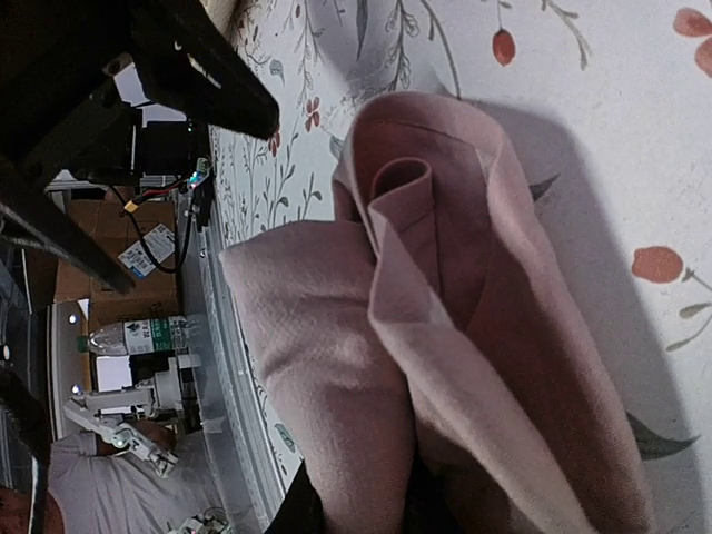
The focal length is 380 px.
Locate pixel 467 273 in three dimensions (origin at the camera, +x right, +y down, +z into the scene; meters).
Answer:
(0.022, 0.002, 0.074)

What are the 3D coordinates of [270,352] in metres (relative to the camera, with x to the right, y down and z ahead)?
(-0.020, 0.020, 0.084)

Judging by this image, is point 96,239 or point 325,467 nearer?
point 325,467

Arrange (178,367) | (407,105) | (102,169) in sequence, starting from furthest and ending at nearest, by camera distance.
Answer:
(178,367) → (102,169) → (407,105)

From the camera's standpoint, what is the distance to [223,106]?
104 mm

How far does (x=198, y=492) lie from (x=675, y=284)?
1.146 metres

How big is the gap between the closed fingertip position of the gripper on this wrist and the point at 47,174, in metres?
0.145

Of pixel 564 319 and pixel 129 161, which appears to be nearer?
pixel 564 319

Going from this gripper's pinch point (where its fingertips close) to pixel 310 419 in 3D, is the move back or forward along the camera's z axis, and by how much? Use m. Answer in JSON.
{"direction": "back", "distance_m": 0.021}

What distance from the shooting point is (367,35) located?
103 millimetres

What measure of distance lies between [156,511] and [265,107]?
1.128m

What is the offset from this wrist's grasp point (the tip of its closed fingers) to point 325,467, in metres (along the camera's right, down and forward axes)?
(-0.008, -0.013, -0.027)

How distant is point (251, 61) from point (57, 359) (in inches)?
161.25

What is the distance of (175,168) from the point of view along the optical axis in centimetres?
37.2

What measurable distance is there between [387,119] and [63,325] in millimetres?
4342

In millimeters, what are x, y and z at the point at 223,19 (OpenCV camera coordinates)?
(-110, -201, 253)

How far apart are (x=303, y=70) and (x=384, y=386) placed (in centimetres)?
13.3

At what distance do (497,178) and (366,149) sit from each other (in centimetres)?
3.3

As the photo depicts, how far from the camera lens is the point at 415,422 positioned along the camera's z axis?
74mm

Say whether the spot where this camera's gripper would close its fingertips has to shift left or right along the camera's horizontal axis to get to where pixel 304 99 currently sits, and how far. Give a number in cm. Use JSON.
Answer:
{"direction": "left", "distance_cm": 2.3}

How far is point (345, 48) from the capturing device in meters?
0.115

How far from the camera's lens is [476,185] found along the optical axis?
73mm

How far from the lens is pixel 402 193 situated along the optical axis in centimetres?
7.5

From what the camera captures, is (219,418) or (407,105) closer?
(407,105)

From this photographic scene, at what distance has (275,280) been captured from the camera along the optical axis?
0.277 feet

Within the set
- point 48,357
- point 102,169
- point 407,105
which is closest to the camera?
point 407,105

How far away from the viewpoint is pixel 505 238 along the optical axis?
0.062 metres
